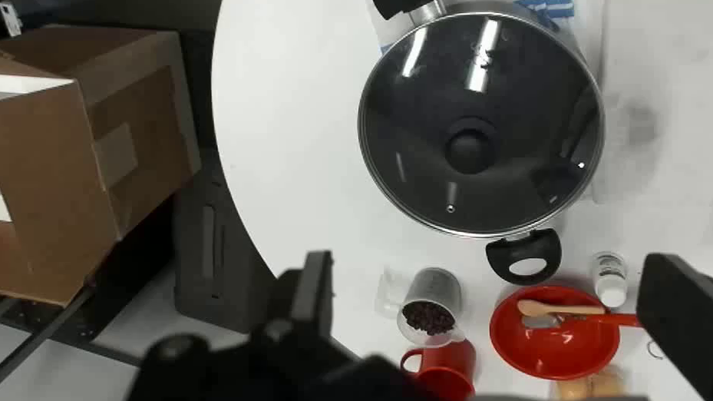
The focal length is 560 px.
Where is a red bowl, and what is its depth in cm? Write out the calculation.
Position in the image: (554, 348)
Edges: (490, 333), (618, 333)
Size in pixels = 618 - 490 = 128 px
Actual size ≈ 16.8 cm
Depth = focal length * actual size / size in pixels = 560 * 16.8 / 128 = 73.5 cm
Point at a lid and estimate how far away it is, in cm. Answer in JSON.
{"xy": [477, 114], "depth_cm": 55.9}
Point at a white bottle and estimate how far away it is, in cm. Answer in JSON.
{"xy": [610, 279], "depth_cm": 69.5}
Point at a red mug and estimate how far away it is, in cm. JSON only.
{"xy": [447, 360], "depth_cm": 83.4}
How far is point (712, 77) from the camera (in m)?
0.593
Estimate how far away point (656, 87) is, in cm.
61.2
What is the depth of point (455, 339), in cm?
81.9
